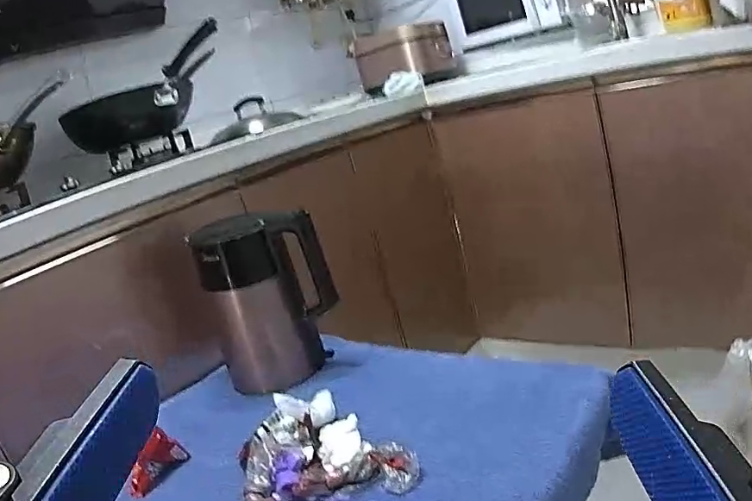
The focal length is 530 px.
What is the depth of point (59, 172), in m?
1.159
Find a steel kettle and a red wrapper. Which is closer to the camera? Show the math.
Steel kettle: pixel (270, 337), depth ≈ 71.1 cm
Red wrapper: pixel (159, 454), depth ≈ 54.7 cm
Compare the depths: 54.7 < 71.1
Closer: red wrapper
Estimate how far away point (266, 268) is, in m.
0.707
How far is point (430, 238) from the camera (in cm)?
132.9
